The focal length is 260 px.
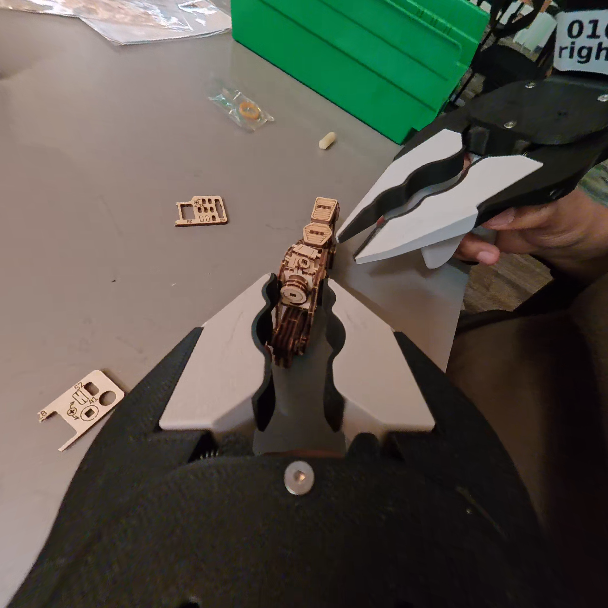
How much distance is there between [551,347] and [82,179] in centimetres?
36.3

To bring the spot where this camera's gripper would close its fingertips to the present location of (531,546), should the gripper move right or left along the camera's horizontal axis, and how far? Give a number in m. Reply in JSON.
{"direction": "right", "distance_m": 0.040}

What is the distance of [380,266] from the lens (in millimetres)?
228

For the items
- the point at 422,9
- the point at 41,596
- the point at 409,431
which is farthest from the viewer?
the point at 422,9

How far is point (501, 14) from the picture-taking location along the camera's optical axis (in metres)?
1.154

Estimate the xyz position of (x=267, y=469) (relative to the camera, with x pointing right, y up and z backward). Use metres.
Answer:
(-0.007, -0.033, -0.051)

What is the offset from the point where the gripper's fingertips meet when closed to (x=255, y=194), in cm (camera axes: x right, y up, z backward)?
(-4.3, 8.3, -7.4)

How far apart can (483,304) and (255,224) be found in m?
1.486

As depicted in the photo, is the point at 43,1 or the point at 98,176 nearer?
the point at 98,176

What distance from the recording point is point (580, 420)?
0.142 m

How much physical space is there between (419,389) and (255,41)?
1.475 feet

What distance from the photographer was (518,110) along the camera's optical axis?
0.490ft

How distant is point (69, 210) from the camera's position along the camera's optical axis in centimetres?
17.3

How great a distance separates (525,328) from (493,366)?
0.169 ft

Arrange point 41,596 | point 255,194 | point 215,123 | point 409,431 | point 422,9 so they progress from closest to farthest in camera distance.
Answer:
point 41,596
point 409,431
point 255,194
point 215,123
point 422,9

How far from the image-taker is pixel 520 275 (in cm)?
153.1

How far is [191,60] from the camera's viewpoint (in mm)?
291

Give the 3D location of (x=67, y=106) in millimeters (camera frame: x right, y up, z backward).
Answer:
(-197, 164, -212)

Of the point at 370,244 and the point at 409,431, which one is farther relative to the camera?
the point at 370,244

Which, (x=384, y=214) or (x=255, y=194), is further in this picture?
(x=255, y=194)

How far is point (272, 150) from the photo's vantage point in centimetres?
25.9

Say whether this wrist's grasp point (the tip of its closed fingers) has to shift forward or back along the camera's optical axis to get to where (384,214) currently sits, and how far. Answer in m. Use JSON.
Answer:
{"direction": "forward", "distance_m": 0.021}

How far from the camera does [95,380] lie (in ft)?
0.435

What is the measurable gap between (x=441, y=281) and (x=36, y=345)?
0.968 feet

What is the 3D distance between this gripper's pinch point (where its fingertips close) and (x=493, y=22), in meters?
1.652

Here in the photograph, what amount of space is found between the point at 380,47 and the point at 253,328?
0.339 metres

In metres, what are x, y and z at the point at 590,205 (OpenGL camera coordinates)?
(0.192, 0.066, -0.171)
